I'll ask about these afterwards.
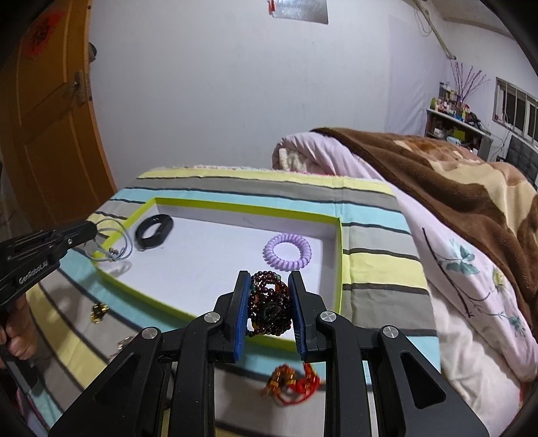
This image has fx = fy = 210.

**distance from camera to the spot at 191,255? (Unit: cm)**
approximately 23.5 centimeters

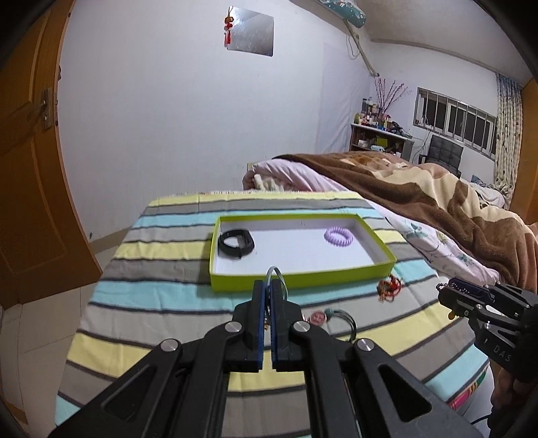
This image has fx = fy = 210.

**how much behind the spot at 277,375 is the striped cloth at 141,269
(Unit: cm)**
approximately 10.8 centimeters

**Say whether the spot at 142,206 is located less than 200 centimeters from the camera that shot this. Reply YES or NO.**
YES

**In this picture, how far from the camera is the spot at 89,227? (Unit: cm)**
approximately 96.6 centimeters

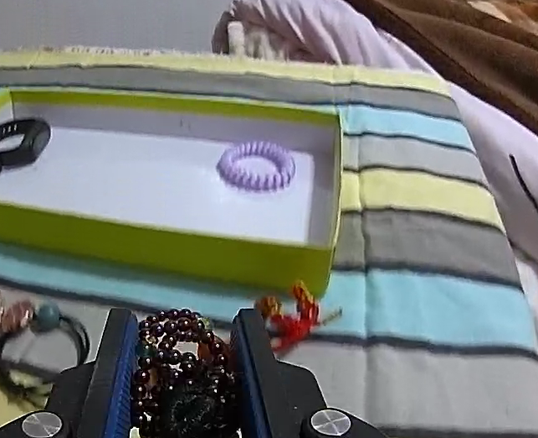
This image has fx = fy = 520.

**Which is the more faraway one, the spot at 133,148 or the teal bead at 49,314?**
the spot at 133,148

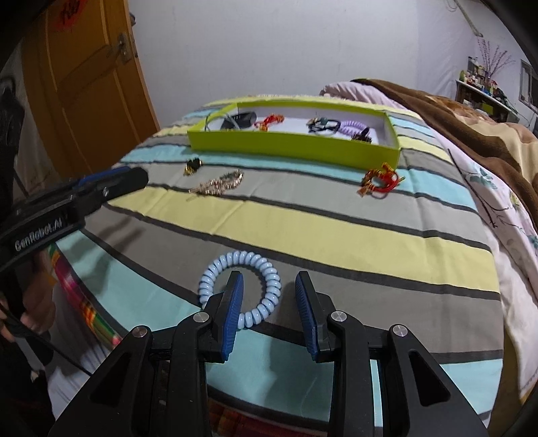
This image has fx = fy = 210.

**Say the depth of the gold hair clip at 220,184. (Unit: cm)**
approximately 21.5 centimeters

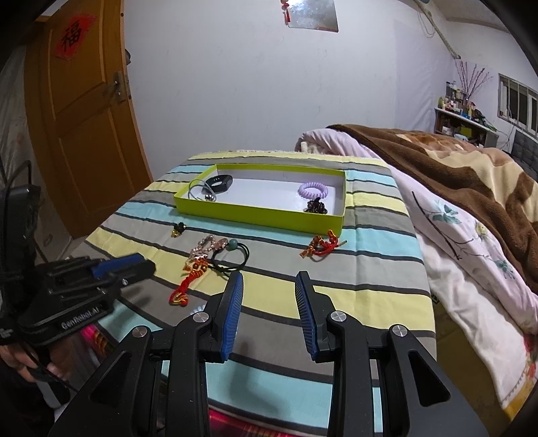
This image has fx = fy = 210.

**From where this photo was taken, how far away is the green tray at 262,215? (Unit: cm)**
approximately 28.7 centimeters

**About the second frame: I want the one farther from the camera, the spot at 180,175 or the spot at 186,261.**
the spot at 180,175

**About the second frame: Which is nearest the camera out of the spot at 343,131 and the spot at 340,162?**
the spot at 340,162

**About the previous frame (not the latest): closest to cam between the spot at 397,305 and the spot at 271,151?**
the spot at 397,305

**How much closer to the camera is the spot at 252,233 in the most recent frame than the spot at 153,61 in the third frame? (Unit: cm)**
22.9 centimeters

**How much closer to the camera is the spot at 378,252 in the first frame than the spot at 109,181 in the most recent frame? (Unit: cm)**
78.4 centimeters

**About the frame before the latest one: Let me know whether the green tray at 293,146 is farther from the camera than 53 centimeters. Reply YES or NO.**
NO

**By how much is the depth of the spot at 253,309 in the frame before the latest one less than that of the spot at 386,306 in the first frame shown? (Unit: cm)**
5.3 centimeters

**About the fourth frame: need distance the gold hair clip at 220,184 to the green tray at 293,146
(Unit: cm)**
approximately 9.1 centimeters

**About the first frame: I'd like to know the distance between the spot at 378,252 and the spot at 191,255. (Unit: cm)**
approximately 22.5 centimeters

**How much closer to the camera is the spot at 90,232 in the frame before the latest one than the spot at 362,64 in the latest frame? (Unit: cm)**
93.6 centimeters

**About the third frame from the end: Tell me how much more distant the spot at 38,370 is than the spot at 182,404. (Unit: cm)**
approximately 11.2 centimeters

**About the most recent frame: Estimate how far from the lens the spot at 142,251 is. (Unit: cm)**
approximately 27.8 centimeters

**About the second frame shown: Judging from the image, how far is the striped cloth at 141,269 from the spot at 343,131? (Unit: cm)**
approximately 245.8 centimeters

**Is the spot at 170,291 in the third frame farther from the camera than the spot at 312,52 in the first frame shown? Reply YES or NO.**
NO

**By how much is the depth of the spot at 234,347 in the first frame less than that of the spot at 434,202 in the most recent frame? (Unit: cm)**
30.9 centimeters

